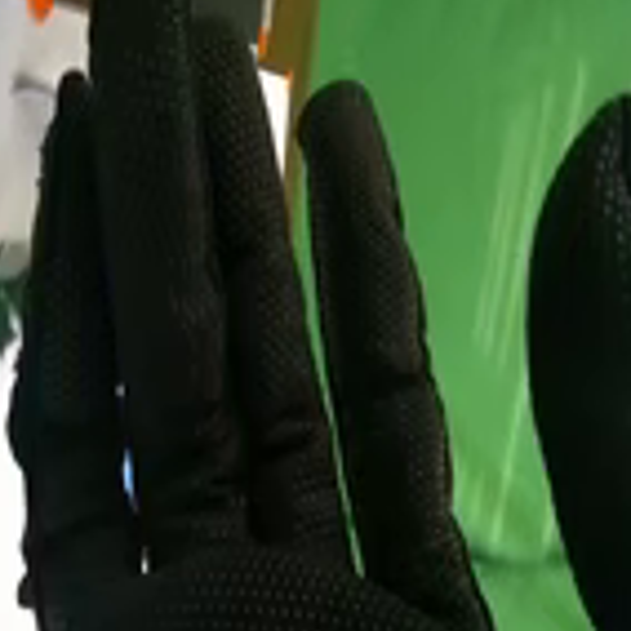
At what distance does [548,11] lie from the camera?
1184 millimetres

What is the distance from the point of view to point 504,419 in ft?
4.27

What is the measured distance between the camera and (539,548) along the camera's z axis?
1.30 metres

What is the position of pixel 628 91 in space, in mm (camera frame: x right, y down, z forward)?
(679, -276, 1172)

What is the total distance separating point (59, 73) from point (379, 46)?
1179 mm

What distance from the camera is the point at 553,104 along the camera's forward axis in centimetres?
120.2

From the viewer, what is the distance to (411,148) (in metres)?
1.28

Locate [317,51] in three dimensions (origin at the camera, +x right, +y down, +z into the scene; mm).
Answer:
(1, -386, 1316)

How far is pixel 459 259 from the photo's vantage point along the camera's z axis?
1.28m

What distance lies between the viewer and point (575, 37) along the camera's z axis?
1.18 m

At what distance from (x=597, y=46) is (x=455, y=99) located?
29.8 cm

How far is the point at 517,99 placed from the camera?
1.22 metres

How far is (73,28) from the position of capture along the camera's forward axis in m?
0.18

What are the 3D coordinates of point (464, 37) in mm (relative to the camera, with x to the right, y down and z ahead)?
(346, -369, 1231)

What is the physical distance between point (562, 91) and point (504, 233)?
21.2cm

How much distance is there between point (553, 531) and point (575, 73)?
2.012 ft
